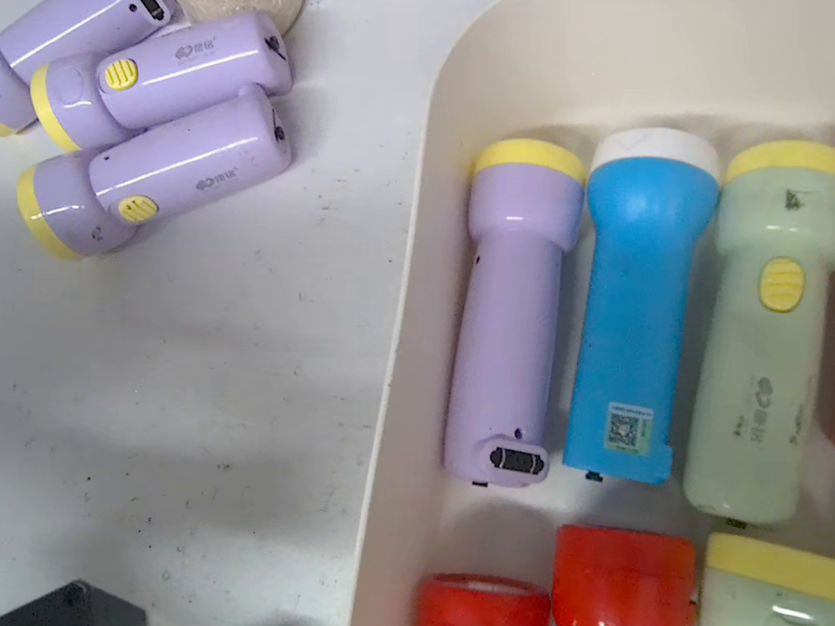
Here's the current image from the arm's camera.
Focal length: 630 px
Figure out the length of the lilac flashlight @ x=529, y=178. Roughly is fine. -> about 12 cm
Can I get the width of the lilac flashlight @ x=529, y=178? Roughly is fine. -> about 3 cm
Tell me the distance from the camera to the lilac flashlight @ x=529, y=178. Roughly is fine. -> about 23 cm
